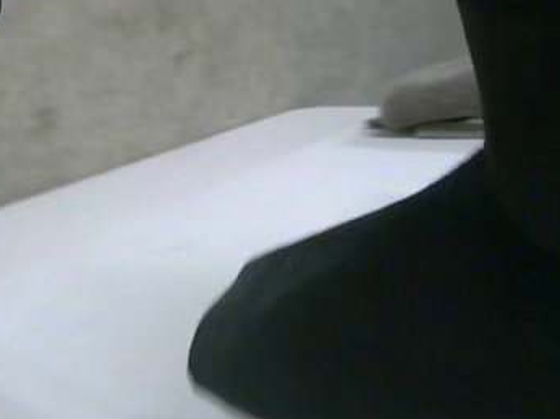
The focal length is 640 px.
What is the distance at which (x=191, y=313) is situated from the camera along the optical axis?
319 millimetres

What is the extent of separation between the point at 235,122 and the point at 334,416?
2.427 ft

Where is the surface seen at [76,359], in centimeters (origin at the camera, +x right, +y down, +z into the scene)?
(-9.1, 6.8, 28.5)

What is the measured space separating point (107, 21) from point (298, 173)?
280mm

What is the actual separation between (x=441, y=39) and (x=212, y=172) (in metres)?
0.91

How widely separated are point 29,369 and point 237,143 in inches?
19.19

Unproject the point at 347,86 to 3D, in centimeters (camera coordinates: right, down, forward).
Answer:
(11.1, -20.7, 106.9)

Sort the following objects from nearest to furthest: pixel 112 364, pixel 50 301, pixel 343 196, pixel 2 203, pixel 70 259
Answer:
pixel 112 364
pixel 50 301
pixel 70 259
pixel 343 196
pixel 2 203

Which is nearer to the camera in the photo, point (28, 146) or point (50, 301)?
point (50, 301)

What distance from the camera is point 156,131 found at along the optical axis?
0.73m

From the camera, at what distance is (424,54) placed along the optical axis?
1.30 m

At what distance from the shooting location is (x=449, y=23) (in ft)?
4.53

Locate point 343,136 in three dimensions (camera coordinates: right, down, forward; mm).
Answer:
(68, -79, 689)

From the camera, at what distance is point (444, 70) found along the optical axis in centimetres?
62.8

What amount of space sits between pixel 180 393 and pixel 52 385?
0.191 ft

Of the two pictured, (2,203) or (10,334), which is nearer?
(10,334)

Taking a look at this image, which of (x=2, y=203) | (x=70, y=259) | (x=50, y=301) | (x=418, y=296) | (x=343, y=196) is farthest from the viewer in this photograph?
(x=2, y=203)

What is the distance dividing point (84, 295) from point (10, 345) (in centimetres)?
5.8

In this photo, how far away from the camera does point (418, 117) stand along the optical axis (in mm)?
625

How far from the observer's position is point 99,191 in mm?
590

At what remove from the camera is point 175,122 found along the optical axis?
0.76 m

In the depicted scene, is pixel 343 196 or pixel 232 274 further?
pixel 343 196

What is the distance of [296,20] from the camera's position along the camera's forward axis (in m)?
0.94
